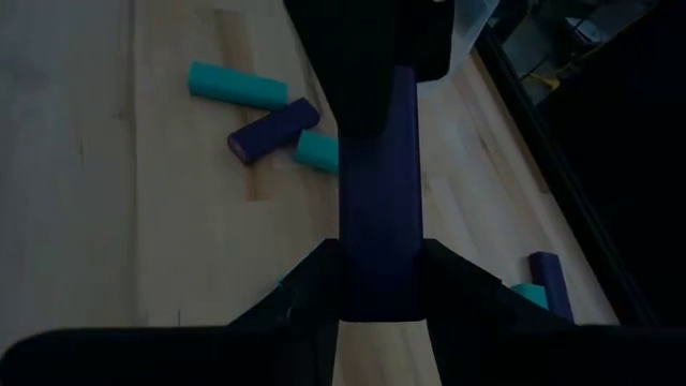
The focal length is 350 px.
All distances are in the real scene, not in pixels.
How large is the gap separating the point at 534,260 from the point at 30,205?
372 mm

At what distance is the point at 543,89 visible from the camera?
2.03m

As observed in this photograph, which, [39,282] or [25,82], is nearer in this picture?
[39,282]

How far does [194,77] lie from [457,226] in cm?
24.6

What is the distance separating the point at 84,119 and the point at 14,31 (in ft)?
0.29

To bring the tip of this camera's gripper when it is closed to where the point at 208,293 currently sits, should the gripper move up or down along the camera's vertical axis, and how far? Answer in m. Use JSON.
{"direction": "down", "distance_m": 0.041}

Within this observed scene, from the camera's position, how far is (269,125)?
0.27 meters

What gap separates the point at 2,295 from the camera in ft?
0.58

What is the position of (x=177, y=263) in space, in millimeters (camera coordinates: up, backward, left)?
(-42, -213, 104)

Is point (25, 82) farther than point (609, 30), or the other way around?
point (609, 30)

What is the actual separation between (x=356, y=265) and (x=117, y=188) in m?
0.20

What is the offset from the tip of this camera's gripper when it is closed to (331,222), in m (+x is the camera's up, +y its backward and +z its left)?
(-0.001, -0.153, 0.021)

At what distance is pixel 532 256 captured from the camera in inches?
12.21

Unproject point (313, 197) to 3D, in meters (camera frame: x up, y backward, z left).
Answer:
(-0.001, -0.267, 0.024)

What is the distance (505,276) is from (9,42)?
0.42 meters

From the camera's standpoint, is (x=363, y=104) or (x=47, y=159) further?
(x=47, y=159)

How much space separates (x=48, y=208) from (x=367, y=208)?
209 millimetres

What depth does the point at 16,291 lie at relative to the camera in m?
0.18

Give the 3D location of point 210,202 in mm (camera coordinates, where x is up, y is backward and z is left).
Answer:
(-4, -238, 92)

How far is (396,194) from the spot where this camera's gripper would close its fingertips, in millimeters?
22

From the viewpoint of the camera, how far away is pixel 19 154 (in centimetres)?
21.1

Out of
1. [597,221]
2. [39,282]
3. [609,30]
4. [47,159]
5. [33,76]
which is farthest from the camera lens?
[609,30]

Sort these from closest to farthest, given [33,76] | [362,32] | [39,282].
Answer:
1. [362,32]
2. [39,282]
3. [33,76]

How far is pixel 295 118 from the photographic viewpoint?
0.912 ft

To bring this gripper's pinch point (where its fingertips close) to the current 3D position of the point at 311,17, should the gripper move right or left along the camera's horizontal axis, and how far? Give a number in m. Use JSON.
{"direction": "left", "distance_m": 0.019}

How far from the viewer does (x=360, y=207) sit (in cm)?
9.9

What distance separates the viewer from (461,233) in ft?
0.99
